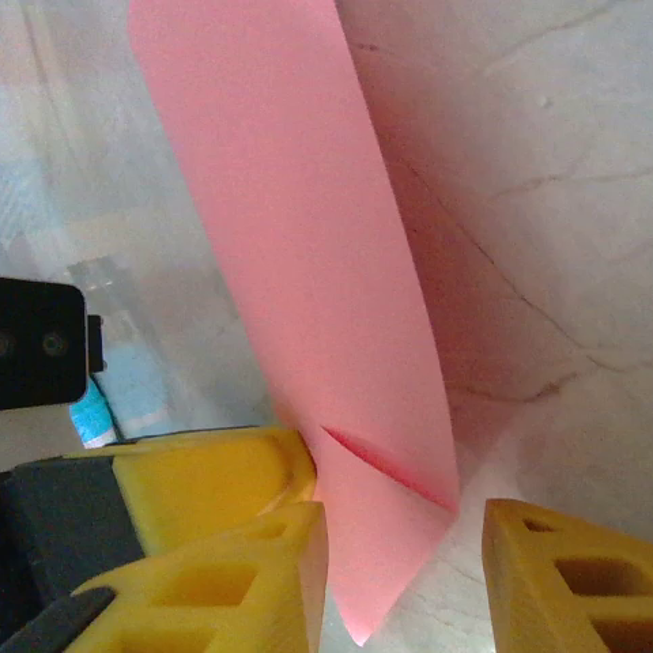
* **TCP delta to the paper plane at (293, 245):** left: 24 millimetres; up: 37 millimetres; forward: 45 millimetres
